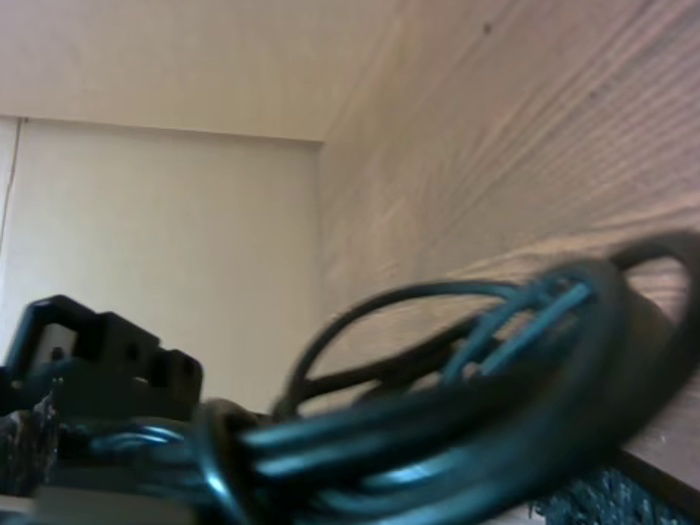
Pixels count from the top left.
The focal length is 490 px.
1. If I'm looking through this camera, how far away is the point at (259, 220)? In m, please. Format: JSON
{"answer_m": 1.084}
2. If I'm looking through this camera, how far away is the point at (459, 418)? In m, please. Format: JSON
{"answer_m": 0.059}
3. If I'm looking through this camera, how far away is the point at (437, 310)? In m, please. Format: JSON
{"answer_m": 0.551}
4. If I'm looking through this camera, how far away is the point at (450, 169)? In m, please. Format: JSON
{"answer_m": 0.529}
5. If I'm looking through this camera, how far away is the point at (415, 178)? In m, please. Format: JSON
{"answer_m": 0.612}
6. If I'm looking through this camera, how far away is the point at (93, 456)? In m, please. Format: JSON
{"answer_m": 0.117}
